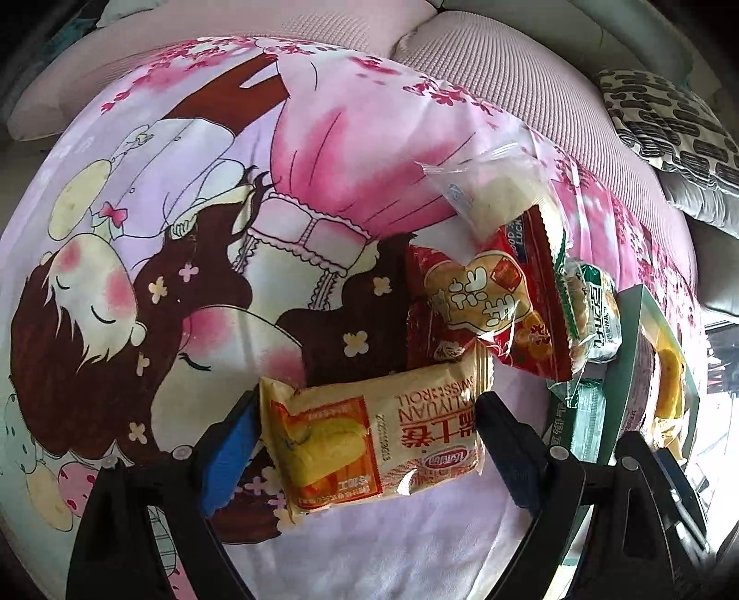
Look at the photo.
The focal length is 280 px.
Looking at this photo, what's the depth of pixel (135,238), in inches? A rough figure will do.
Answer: Somewhere near 4 inches.
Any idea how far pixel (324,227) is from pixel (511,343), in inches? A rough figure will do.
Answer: About 4 inches.
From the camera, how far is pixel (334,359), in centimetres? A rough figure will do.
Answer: 13 centimetres from the camera.
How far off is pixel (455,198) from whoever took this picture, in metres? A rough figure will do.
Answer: Roughly 0.15 metres from the viewpoint.
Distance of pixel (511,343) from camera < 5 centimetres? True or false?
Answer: false
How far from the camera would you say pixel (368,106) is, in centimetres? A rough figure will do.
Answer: The depth is 16 centimetres.
